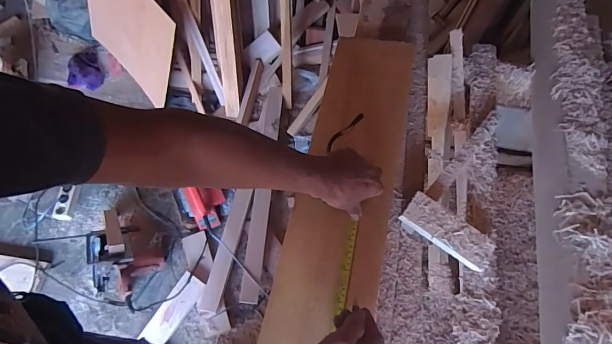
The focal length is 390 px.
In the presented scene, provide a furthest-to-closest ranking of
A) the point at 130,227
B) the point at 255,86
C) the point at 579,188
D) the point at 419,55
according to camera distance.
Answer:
the point at 255,86 > the point at 130,227 > the point at 419,55 > the point at 579,188

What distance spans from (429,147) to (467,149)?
0.202 metres

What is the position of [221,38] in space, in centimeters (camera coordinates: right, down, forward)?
(-33.4, -52.8, 152.8)

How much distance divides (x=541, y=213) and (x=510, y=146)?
0.639m

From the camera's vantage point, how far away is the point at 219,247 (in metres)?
1.329

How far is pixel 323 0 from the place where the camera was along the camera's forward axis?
5.296ft

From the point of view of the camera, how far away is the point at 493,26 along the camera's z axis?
1.378 m

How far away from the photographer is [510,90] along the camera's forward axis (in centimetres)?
99.2

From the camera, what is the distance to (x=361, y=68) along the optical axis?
75.9 centimetres

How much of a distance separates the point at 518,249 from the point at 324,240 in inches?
32.87

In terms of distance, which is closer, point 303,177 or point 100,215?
point 303,177

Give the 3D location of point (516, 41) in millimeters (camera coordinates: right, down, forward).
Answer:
(743, -462, 1363)

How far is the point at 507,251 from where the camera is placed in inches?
47.13

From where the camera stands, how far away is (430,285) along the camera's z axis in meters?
1.148

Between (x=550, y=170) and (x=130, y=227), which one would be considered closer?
(x=550, y=170)

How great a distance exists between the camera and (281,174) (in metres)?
0.474

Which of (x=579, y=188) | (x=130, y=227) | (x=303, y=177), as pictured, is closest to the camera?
(x=303, y=177)

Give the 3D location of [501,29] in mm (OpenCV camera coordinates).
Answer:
(695, -507, 1373)

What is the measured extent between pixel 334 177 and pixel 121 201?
1.180 metres

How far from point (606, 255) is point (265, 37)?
1.379m

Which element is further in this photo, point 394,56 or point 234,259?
point 234,259

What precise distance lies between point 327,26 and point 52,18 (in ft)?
4.060

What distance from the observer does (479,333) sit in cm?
67.2
